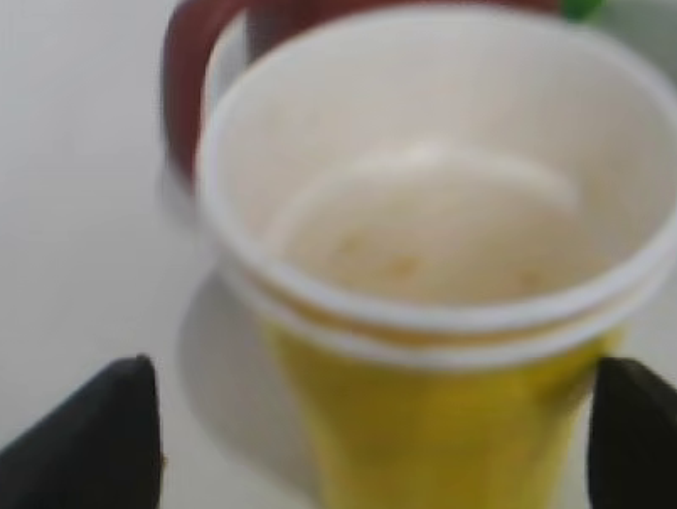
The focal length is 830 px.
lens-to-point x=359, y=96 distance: 151 mm
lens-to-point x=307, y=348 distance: 114 mm
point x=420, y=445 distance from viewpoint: 122 mm
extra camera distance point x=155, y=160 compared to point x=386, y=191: 104 mm
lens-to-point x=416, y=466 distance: 127 mm
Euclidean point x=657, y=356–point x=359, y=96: 93 mm
